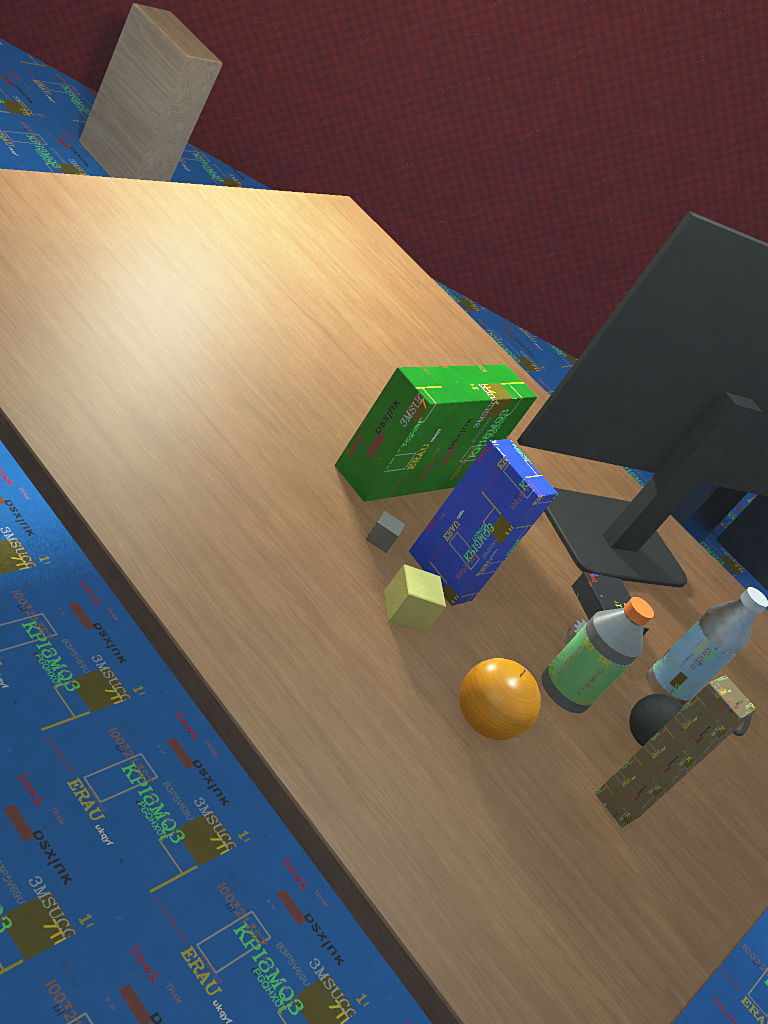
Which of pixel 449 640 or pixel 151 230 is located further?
pixel 151 230

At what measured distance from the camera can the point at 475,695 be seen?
1145 millimetres

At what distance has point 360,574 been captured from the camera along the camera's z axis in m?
1.275

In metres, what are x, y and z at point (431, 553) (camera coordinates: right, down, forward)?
(0.056, 0.049, 1.331)

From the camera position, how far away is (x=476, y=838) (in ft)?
3.510

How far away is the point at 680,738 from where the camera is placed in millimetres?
1129

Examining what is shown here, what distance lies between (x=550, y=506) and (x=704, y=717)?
1.744 ft

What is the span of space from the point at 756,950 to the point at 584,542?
1.268m

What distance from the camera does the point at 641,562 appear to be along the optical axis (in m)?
1.608

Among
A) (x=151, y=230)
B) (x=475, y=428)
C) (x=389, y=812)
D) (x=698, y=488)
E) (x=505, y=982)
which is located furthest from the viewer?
(x=698, y=488)

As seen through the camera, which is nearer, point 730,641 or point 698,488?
point 730,641

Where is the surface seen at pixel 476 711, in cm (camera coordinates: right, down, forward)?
(9.3, 20.1, 114.4)

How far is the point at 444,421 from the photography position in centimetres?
135.2

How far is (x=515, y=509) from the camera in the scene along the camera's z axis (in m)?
1.244

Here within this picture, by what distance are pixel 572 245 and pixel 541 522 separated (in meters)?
2.614

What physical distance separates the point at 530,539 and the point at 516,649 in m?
0.236

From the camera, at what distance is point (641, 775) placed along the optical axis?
1.163 meters
